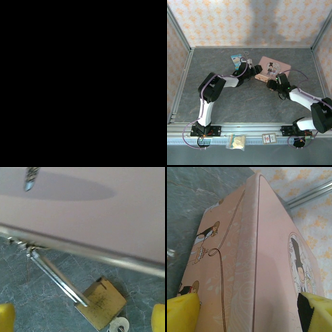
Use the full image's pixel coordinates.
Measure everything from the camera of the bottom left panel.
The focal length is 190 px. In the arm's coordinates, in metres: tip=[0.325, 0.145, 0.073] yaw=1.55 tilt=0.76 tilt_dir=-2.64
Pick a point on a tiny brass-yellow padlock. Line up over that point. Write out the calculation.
Tiny brass-yellow padlock: pixel (101, 302)
Where the gripper would land: (110, 302)
Offset right in the picture ≈ -0.006 m
Offset up in the picture ≈ 0.001 m
Picture right, in the arm's axes = (cos(yaw), sin(yaw)) = (cos(1.55), sin(1.55)) = (0.021, 1.000)
Picture up, in the arm's axes = (-sin(yaw), cos(yaw)) = (-1.000, 0.021)
Move = offset right · picture right + offset up · picture up = -0.006 · (0.021, 1.000) + 0.001 · (-1.000, 0.021) = (-0.001, -0.006) m
Target = tip + move = (0.325, 0.145) + (-0.001, -0.006) = (0.324, 0.139) m
Length of the move = √((-0.001)² + (-0.006)²) = 0.006 m
Lined up to begin with (within 0.02 m)? 0.006 < 0.02, so yes
